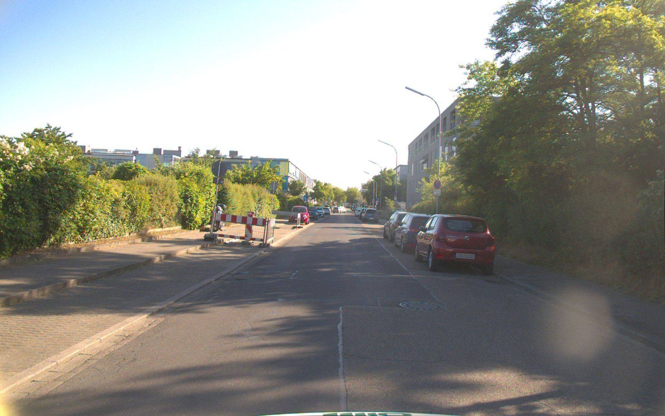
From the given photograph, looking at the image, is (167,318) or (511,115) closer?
(167,318)

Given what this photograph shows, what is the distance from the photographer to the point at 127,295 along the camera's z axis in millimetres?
9669

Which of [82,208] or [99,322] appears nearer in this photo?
[99,322]

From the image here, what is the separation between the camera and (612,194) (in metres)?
13.3

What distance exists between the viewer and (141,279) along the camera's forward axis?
11448 millimetres

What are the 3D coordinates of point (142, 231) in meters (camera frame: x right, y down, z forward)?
(-6.79, 0.89, 19.40)

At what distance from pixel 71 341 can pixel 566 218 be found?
13.1 metres

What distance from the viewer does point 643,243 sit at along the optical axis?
11.4m

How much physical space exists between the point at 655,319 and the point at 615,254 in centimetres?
425

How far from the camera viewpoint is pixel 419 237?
57.9 ft

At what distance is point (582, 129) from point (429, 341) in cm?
1138

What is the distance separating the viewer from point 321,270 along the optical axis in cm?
1415

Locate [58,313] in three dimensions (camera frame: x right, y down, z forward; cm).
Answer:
(-388, 144, 778)

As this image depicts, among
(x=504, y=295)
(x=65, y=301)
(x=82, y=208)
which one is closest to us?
(x=65, y=301)

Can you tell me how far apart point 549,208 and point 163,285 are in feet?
38.7

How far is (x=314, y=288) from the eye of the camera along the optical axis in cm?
1093

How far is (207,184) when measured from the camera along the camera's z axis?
2698 cm

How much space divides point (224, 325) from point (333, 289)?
3.50 m

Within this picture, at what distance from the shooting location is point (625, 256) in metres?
12.2

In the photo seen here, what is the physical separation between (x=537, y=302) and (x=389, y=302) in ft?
10.7

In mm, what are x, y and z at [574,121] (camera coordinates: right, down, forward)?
(6626, -2230, 15670)

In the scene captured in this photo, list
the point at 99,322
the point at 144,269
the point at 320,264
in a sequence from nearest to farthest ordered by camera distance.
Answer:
the point at 99,322, the point at 144,269, the point at 320,264

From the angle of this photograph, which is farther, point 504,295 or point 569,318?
point 504,295
